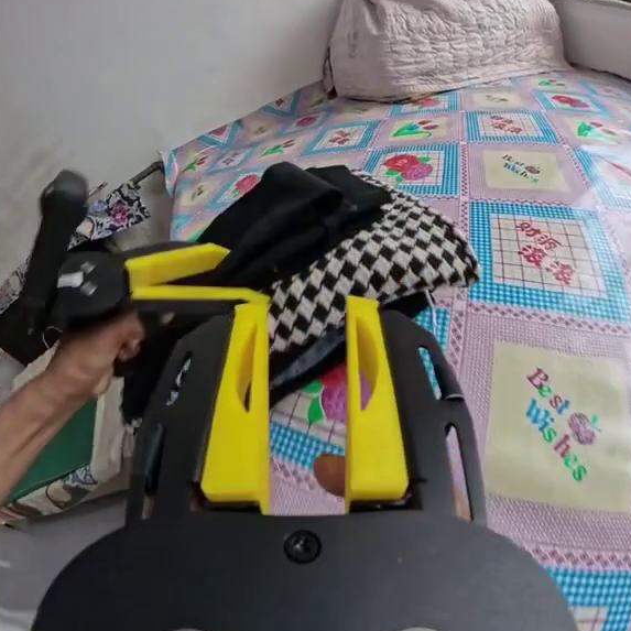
the surface at 304,101 z-depth ... 116.7 centimeters
the surface at 411,85 → the surface at 469,258 length ... 95.6 centimeters
est. distance the surface at 449,57 to the surface at 411,67 ... 14.9 centimeters
